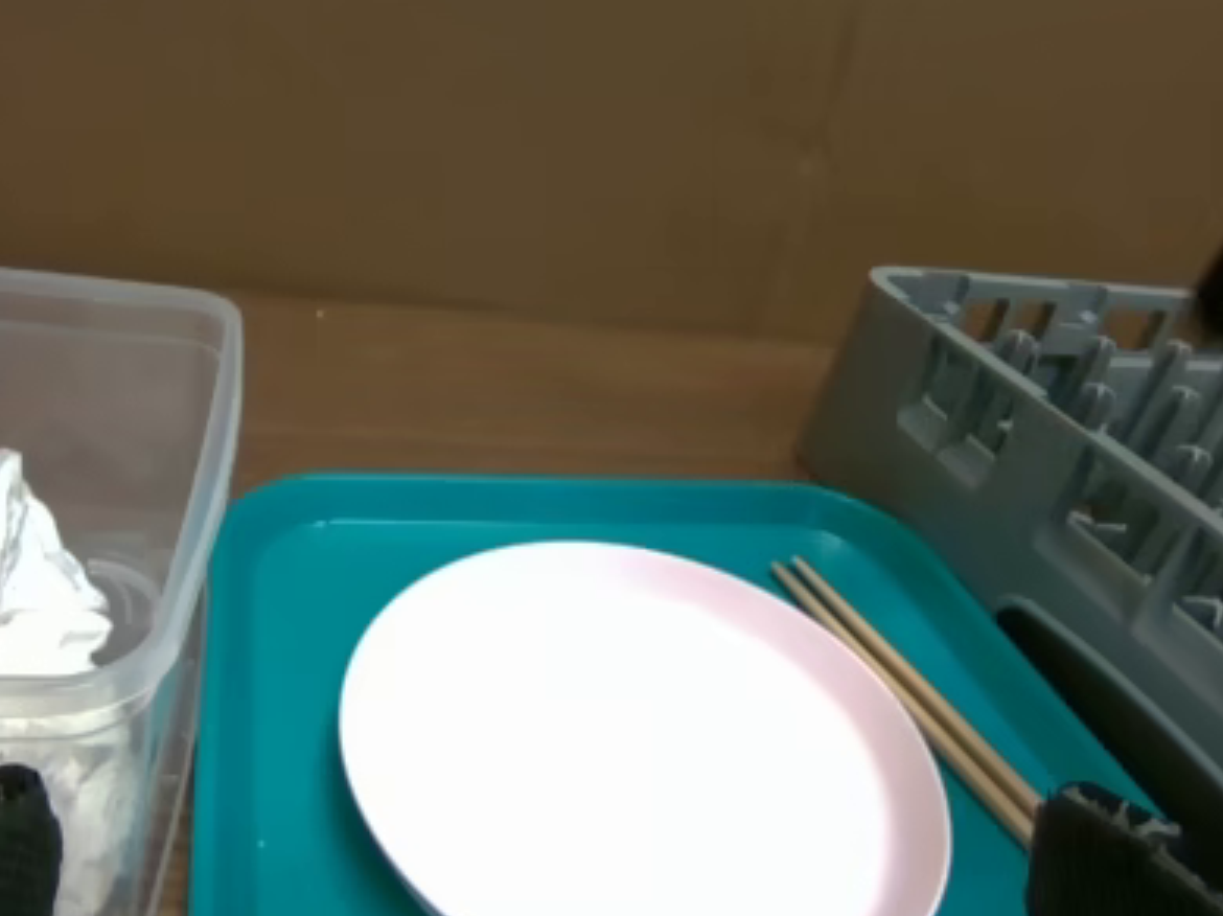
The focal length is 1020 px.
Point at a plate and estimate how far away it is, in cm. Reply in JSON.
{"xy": [641, 770], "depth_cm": 32.2}
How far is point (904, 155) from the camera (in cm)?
62.2
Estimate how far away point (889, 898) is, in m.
0.284
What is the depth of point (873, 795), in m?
0.321
